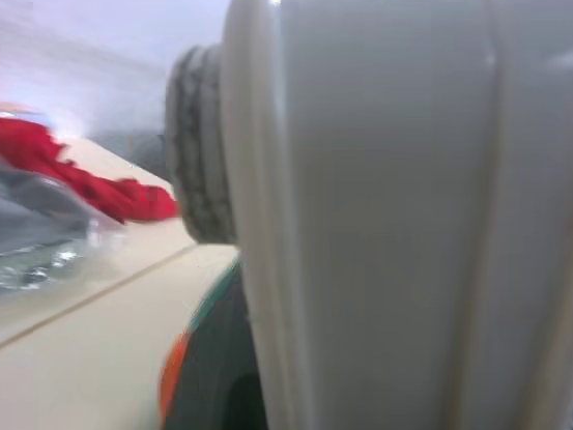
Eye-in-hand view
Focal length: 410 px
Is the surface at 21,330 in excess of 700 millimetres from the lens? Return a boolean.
False
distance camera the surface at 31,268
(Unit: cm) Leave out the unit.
36.3
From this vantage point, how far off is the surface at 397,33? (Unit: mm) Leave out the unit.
45
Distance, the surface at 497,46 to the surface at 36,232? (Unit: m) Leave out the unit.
0.405
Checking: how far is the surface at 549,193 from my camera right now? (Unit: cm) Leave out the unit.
4.5
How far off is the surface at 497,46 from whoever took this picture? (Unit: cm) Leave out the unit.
4.3
